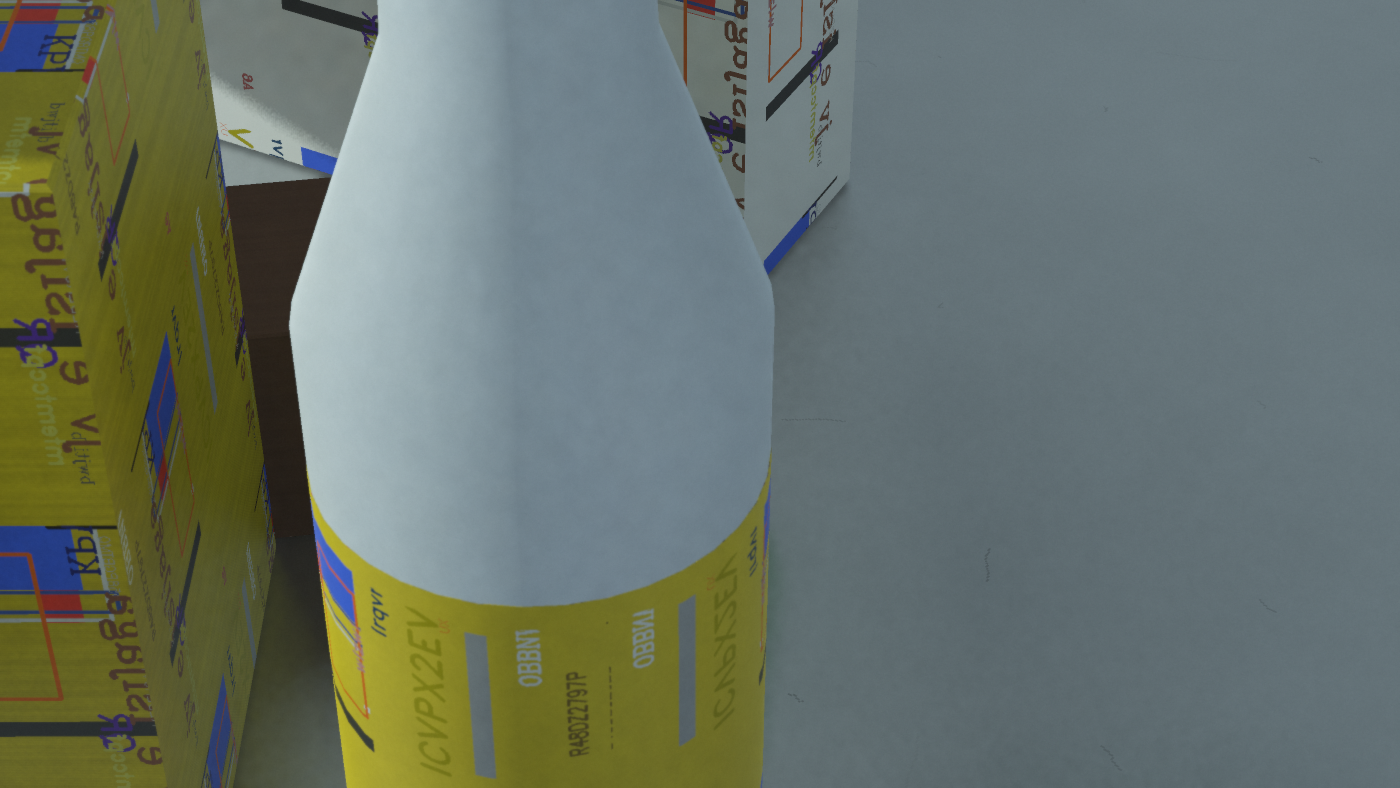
Prompt: How far off is point column 391, row 761 from whoever took this picture (millimetres)?
Response: The z-distance from the camera to point column 391, row 761 is 330 mm.

Prompt: How far off is point column 115, row 61 from whoever took this picture (millimetres)?
Response: The z-distance from the camera to point column 115, row 61 is 343 mm.

Prompt: How far off is point column 145, row 9 from whoever took this picture (millimetres)?
Response: The z-distance from the camera to point column 145, row 9 is 362 mm.

Prompt: How far off is point column 457, row 472 from whoever took this picture (millimetres)?
Response: The z-distance from the camera to point column 457, row 472 is 290 mm.

Prompt: How far off is point column 216, row 573 from whoever took this picture (millimetres)?
Response: The z-distance from the camera to point column 216, row 573 is 417 mm.

